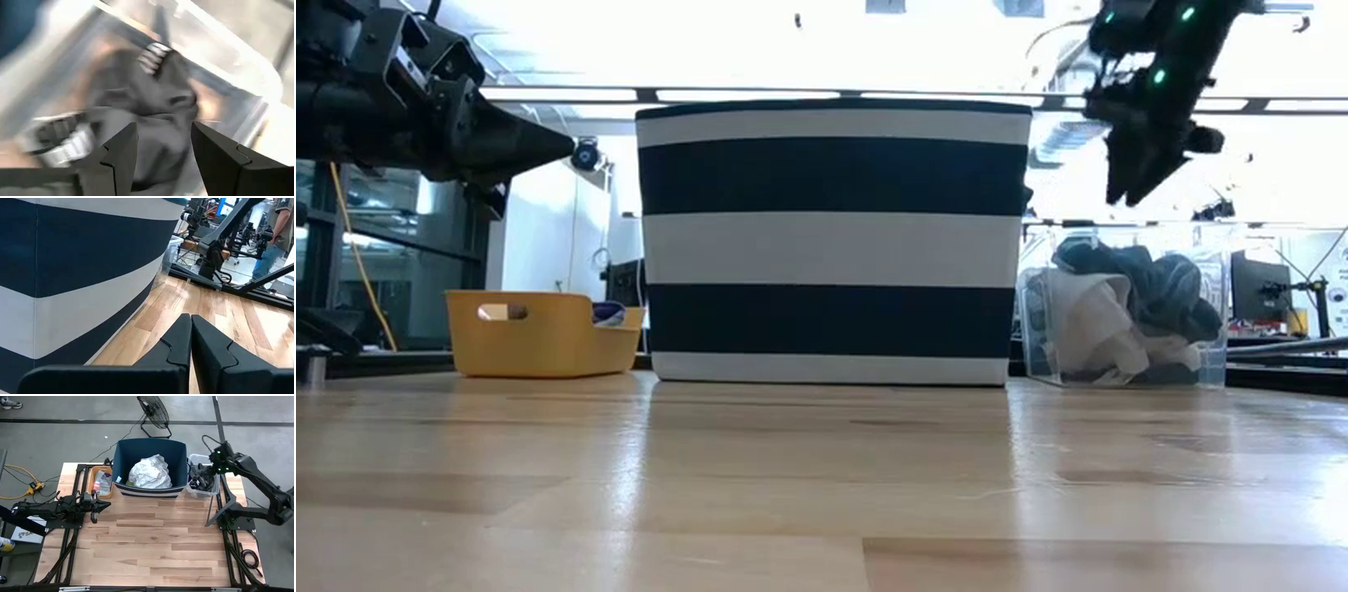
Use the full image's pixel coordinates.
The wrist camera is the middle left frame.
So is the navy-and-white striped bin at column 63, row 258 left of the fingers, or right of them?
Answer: Left
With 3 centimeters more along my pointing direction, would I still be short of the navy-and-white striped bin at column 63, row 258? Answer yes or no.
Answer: Yes
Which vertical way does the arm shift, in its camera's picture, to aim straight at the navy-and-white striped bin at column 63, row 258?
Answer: Up
